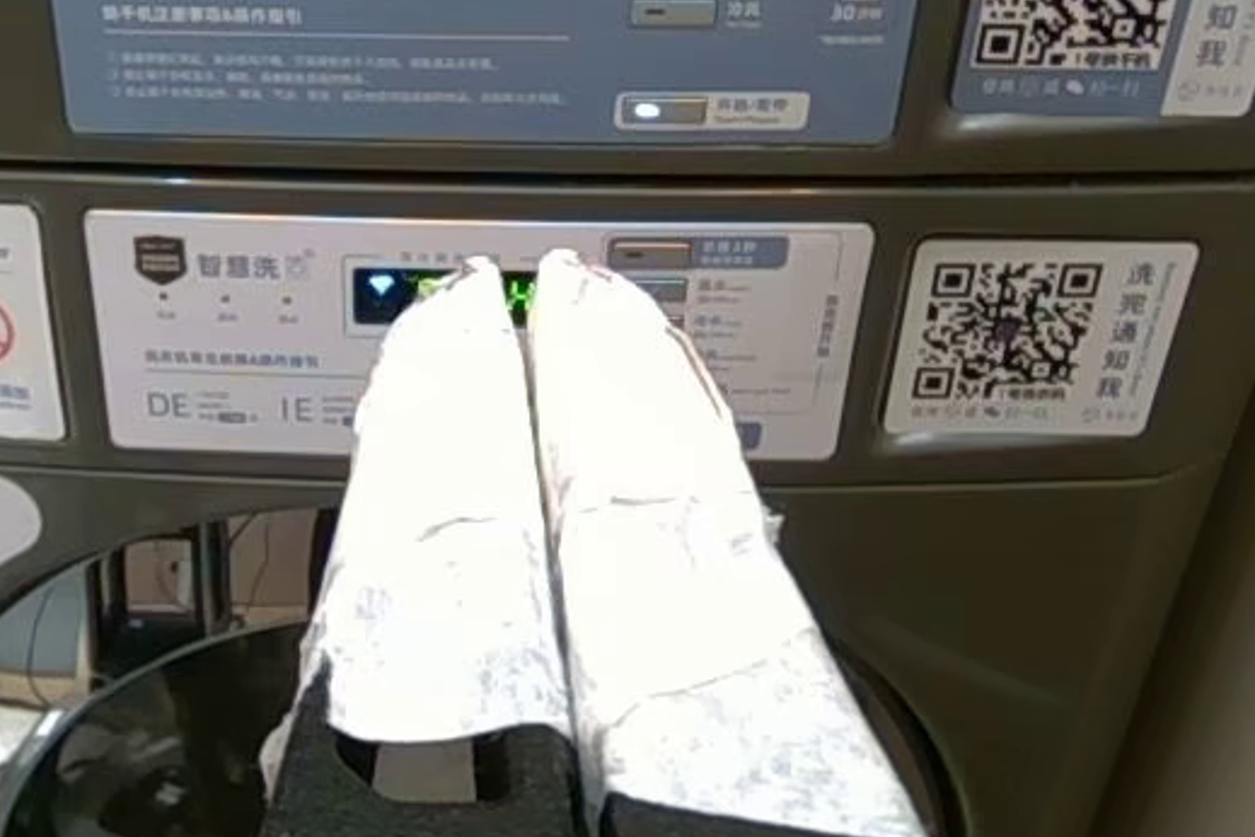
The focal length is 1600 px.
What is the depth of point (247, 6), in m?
0.519
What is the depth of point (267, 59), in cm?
53.0
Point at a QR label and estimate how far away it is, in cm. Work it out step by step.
Location: (1033, 315)
Endpoints: (900, 338), (1173, 338)
Span in pixels = 1173 - 900 = 273 px
Physical span ≈ 10.4 cm
Depth = focal length · physical span / span in pixels = 1600 · 10.4 / 273 = 61.0 cm
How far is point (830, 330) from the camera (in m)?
0.588
